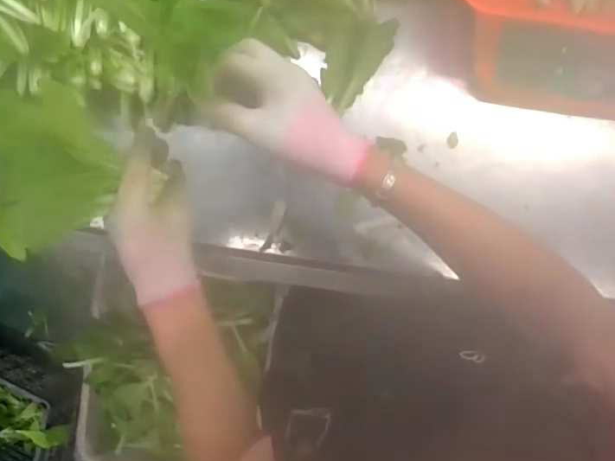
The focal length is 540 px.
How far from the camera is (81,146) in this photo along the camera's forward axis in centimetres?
39.6

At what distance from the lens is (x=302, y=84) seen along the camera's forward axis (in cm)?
40.1

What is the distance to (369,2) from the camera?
21.50 inches

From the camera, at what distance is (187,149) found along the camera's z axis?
59.3 cm

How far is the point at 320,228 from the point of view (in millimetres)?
558

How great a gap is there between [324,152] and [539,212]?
281 mm

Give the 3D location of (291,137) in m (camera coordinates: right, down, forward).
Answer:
(-0.011, -0.068, 0.388)

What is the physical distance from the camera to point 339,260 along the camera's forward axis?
1.804 feet

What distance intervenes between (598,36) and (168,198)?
460 mm

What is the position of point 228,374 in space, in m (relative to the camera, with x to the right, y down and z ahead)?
(-0.064, 0.124, 0.444)

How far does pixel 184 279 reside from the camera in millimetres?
434

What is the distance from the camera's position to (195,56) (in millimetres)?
336

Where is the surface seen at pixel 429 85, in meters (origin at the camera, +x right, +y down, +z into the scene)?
(0.139, -0.153, 0.561)

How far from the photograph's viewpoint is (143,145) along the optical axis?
427mm
